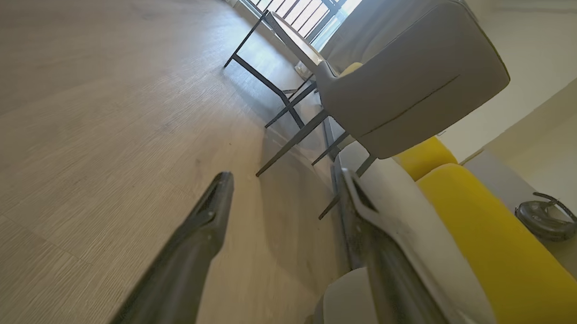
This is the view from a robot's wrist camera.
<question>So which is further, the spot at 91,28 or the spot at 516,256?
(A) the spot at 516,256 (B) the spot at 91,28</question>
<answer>(A)</answer>
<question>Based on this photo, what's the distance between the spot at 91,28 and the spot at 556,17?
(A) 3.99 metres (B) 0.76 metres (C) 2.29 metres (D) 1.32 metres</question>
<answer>(A)</answer>
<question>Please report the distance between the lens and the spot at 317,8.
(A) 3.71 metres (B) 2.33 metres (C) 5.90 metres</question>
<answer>(A)</answer>
